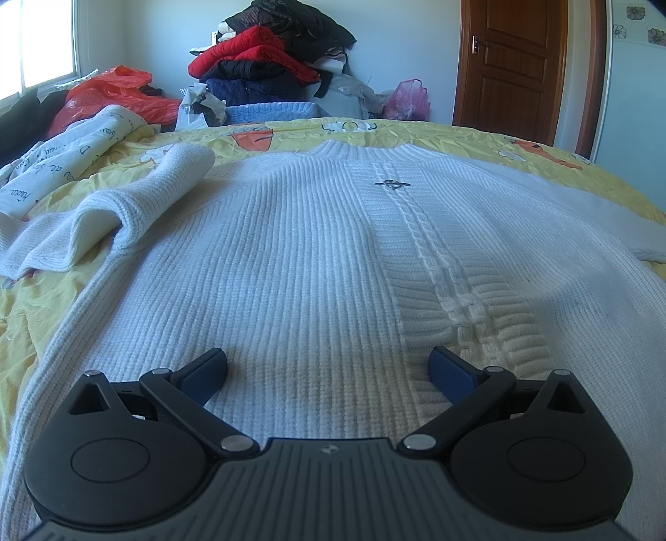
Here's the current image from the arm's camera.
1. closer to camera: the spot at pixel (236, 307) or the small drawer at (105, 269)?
Not in view
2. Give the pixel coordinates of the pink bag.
(407, 100)
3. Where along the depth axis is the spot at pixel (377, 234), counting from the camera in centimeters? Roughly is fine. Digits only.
23
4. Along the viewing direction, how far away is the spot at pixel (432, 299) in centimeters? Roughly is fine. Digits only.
17
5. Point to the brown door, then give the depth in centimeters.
(512, 62), 153 cm
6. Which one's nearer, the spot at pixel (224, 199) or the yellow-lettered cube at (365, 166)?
Yellow-lettered cube not found
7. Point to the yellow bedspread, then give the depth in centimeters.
(553, 166), 42 cm
